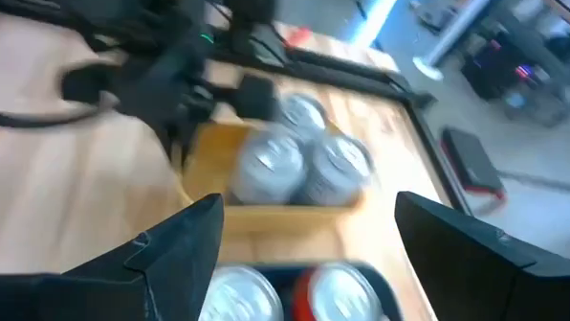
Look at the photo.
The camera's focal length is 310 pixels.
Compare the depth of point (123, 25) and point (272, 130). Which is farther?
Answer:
point (272, 130)
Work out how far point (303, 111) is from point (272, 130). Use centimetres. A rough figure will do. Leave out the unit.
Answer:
5
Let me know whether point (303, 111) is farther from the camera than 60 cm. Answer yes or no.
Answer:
no
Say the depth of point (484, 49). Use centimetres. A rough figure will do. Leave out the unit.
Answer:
301
